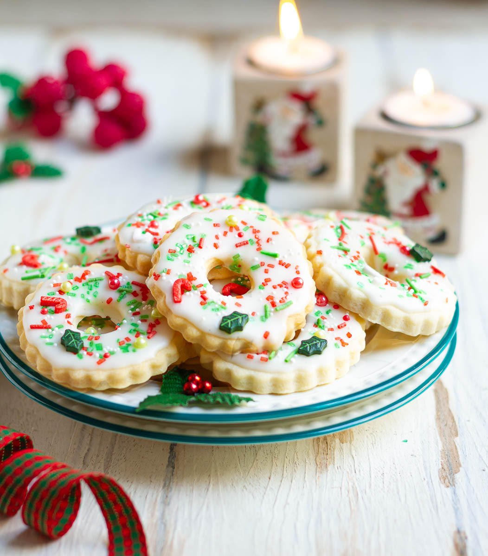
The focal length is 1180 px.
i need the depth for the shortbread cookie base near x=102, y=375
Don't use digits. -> Thirty-seven centimetres
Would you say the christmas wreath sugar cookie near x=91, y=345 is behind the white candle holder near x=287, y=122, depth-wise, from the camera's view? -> No
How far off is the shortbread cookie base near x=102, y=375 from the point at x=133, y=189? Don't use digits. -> Twenty-two centimetres
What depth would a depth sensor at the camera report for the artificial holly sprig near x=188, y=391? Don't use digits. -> Thirty-seven centimetres
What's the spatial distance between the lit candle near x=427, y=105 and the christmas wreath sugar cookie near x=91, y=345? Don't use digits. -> Twenty-two centimetres
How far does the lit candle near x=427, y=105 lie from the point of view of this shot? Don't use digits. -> Fifty-three centimetres
